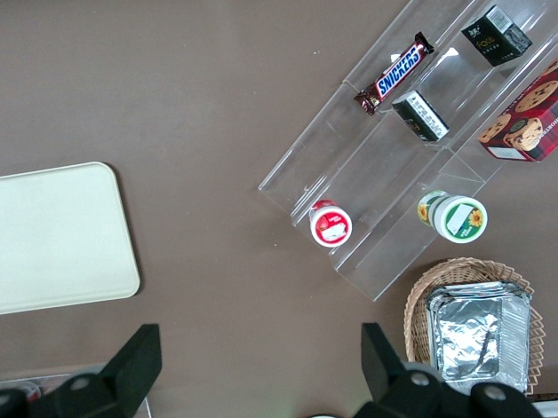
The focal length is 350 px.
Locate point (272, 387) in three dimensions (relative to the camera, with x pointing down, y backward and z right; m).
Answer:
(0.347, -0.693, -0.013)

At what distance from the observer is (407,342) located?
603mm

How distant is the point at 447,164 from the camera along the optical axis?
557 millimetres

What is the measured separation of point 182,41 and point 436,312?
2.005 ft

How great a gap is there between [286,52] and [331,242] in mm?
335

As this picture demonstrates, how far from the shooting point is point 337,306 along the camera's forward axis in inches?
25.86

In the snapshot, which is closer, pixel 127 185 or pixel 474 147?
pixel 474 147

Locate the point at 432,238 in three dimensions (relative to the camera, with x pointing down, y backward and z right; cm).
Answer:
(4.8, -56.8, 24.8)

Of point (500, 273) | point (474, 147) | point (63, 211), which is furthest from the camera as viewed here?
point (63, 211)

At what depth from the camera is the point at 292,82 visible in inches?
22.86

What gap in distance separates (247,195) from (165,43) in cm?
28.2

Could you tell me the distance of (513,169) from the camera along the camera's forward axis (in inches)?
23.59

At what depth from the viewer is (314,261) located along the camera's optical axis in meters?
0.64

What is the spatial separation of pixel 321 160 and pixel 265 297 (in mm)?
273

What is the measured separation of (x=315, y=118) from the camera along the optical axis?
0.58 metres

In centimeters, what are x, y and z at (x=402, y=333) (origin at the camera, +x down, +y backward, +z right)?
(24.2, -68.5, 23.9)

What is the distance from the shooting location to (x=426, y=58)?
0.50 metres

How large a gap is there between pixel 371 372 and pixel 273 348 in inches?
23.39

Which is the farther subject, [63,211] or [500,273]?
[63,211]

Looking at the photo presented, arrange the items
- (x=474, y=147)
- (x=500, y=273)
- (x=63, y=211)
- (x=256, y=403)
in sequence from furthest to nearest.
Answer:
1. (x=256, y=403)
2. (x=63, y=211)
3. (x=500, y=273)
4. (x=474, y=147)

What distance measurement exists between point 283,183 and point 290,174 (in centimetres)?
1.9

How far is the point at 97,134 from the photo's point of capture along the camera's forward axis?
24.05 inches

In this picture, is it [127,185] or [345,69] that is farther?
[127,185]
